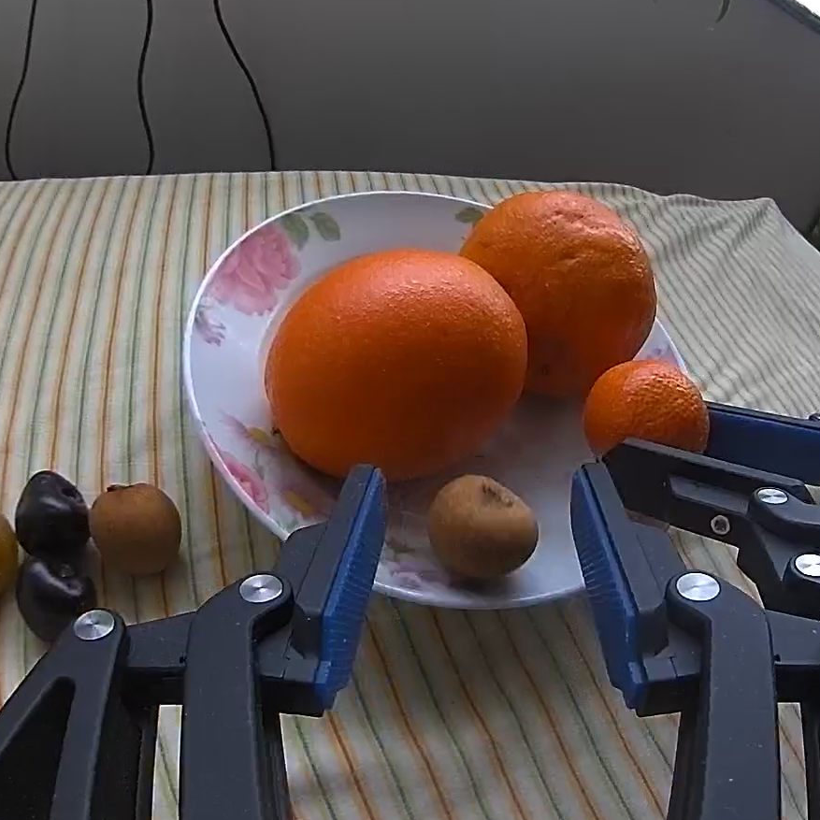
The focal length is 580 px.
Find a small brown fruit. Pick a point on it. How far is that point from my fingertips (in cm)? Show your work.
Where the fingertips would meet: at (477, 479), depth ≈ 13.1 cm
Small brown fruit: at (482, 527), depth ≈ 12.8 cm
Ahead = object depth - fingertip depth = 12.8 - 13.1 = -0.3 cm
Right of the fingertips ≈ 0.1 cm
Down from the fingertips ≈ 1.1 cm
Straight-line distance = √(ahead² + right² + down²) = √((-0.3)² + 0.1² + 1.1²) = 1.1 cm
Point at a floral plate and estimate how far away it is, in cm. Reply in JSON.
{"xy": [227, 309], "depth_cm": 18.0}
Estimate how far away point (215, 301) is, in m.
0.18
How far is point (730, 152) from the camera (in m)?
0.63
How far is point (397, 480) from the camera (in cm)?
15.9
